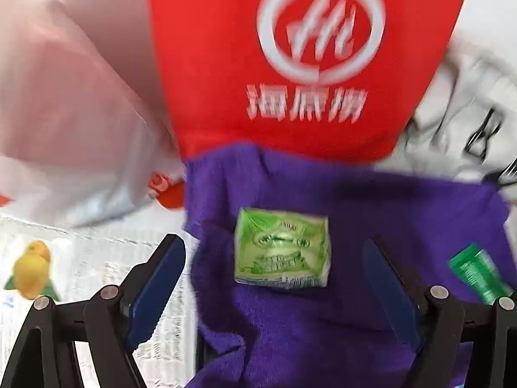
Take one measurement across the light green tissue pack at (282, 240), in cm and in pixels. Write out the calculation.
Actual size ≈ 6.0 cm
Opposite edges: (277, 289), (286, 212)
Apparent size = √((286 - 277)² + (289 - 212)²) = 78 px
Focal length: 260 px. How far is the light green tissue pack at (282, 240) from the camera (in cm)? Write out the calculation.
Distance = focal length · actual size / apparent size = 260 · 6.0 / 78 = 20.0 cm
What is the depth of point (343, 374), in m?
0.151
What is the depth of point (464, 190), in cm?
25.6
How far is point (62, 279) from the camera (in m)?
0.168
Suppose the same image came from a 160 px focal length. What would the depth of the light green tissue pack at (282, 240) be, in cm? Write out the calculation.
Distance = focal length · actual size / apparent size = 160 · 6.0 / 78 = 12.3 cm
